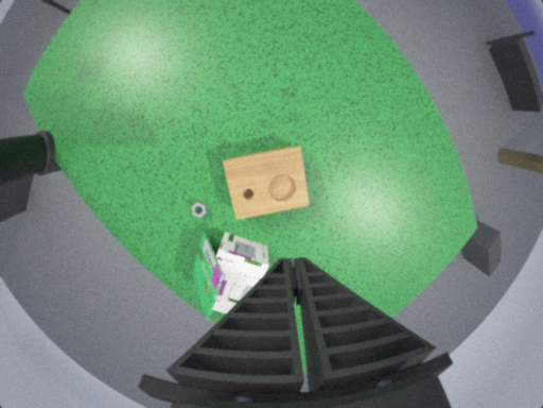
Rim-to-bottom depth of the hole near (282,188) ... 0.7 cm
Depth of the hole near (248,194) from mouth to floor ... 1.3 cm
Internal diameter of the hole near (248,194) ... 1.4 cm
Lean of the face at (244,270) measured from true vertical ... 90°
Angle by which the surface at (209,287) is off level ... 64°
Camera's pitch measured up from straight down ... 17°
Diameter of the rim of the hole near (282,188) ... 3.3 cm
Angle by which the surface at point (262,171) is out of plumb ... 90°
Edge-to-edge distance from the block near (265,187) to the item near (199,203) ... 4.5 cm
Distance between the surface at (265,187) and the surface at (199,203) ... 9.9 cm
